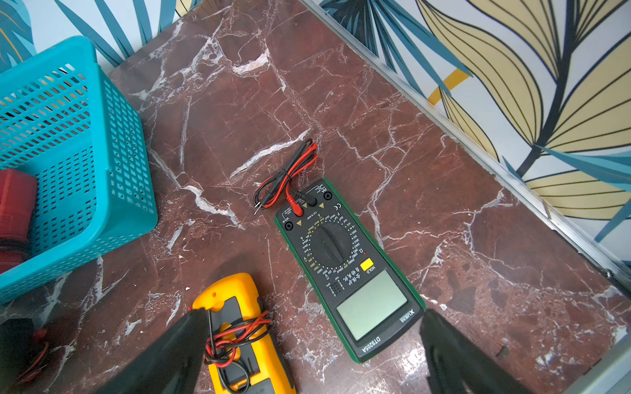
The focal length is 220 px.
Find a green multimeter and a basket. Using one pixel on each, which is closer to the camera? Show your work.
Green multimeter: at (373, 304), depth ≈ 22.2 cm
Basket: at (71, 127), depth ≈ 35.1 cm
Depths: 22.2 < 35.1
Closer to the camera: green multimeter
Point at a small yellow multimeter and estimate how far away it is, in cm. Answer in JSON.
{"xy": [246, 363], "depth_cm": 21.7}
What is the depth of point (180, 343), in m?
0.078
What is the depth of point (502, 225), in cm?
24.3
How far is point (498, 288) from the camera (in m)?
0.230
